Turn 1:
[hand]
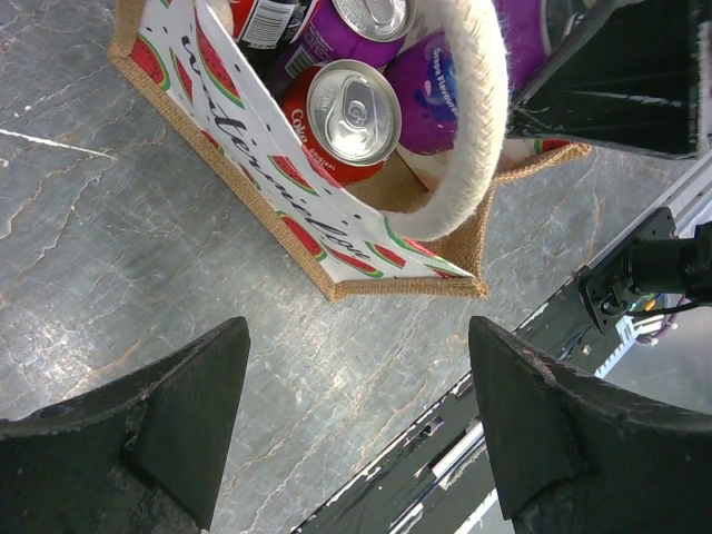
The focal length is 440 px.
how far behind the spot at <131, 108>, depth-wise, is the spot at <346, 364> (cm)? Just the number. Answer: 7.2
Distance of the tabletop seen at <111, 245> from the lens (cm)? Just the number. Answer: 26.7
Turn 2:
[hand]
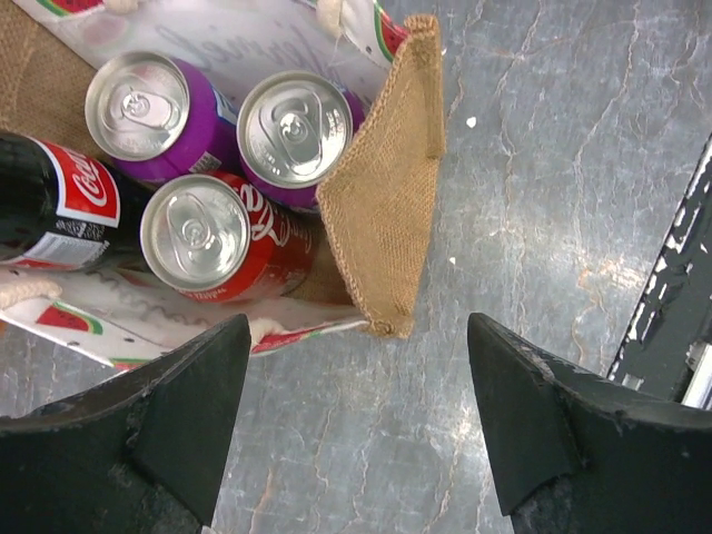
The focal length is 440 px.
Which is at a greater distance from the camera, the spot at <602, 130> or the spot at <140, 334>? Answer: spot at <602, 130>
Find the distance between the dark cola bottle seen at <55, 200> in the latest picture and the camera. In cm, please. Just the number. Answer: 17.4
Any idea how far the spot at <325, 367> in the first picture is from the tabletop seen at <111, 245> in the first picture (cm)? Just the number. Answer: 17.1
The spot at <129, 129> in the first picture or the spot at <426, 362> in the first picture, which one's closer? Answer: spot at <129, 129> in the first picture
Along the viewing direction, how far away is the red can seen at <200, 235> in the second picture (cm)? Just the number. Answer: 19.8
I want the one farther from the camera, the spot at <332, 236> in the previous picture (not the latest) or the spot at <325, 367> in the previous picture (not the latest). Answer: spot at <325, 367> in the previous picture (not the latest)
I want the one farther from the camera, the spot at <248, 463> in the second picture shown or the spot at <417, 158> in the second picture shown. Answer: spot at <248, 463> in the second picture shown
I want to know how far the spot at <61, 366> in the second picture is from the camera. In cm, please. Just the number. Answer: 32.6
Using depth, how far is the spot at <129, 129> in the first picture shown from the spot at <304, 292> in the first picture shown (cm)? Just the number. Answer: 15.8
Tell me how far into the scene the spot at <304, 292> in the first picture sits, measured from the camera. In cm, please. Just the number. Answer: 32.8
